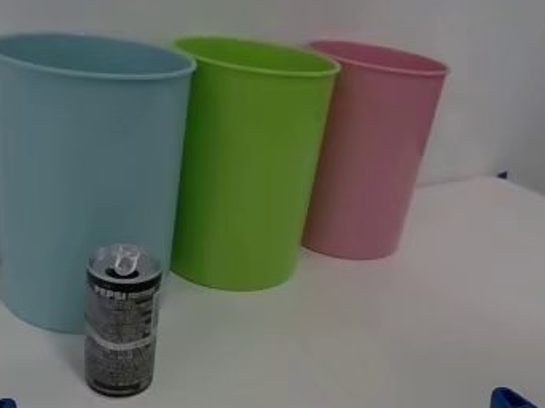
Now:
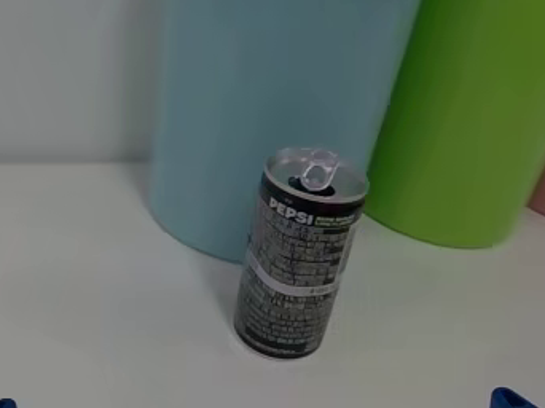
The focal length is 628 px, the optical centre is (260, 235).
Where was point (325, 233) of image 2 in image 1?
[136, 303]
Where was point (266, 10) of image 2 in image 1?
[72, 152]
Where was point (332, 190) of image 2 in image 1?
[137, 272]
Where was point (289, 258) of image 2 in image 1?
[114, 325]
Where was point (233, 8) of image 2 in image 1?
[47, 153]
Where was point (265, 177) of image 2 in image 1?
[88, 272]
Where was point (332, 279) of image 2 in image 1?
[148, 333]
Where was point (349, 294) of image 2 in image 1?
[171, 340]
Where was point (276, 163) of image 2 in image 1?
[95, 260]
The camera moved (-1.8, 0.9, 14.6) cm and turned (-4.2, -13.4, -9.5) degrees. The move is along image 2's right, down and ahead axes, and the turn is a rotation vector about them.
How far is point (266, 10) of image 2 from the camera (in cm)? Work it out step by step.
Same point in image 1: (72, 152)
Lens distortion: small
Corrected for the turn = (72, 152) rotated by (4.2, 13.4, 9.5) degrees = (242, 91)
Disparity in y = 91 - 10 = 81 px
Pixels from centre = 91 - 235 = -144 px
Depth = (focal length * move down - pixels from centre * move ahead) / disparity = (628 * 0.9 - (-144) * 14.6) / 81 = (565.2 - (-2102.4)) / 81 = 2667.6 / 81 = 32.9 cm
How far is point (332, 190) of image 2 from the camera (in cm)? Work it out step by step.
Same point in image 1: (137, 272)
Lens distortion: small
Corrected for the turn = (137, 272) rotated by (4.2, 13.4, 9.5) degrees = (284, 217)
Disparity in x = 284 - 332 = -48 px
Pixels from centre = 284 - 260 = 24 px
Depth = (focal length * move right - pixels from centre * move ahead) / disparity = (628 * (-1.8) - 24 * 14.6) / (-48) = (-1130.4 - 350.4) / (-48) = -1480.8 / (-48) = 30.8 cm
